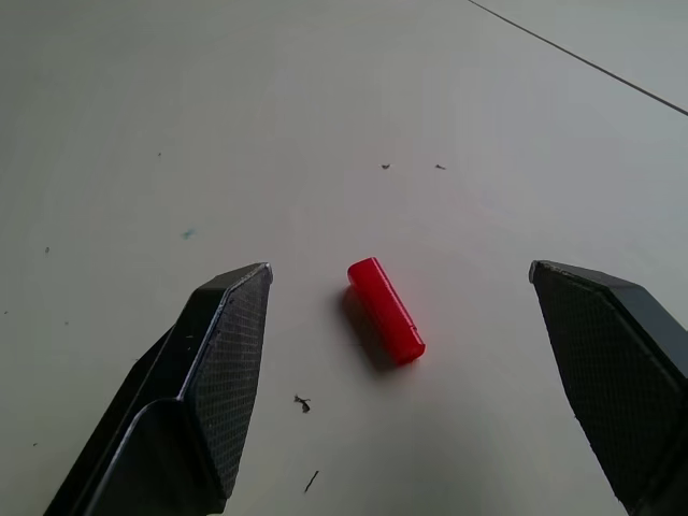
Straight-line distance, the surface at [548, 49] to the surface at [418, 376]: 0.201 m.
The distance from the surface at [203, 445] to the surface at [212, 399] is 0.007 m.
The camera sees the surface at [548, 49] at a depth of 0.227 m.
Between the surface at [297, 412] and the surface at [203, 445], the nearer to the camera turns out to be the surface at [203, 445].
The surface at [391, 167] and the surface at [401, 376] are 0.090 m apart.
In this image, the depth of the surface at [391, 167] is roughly 0.177 m.
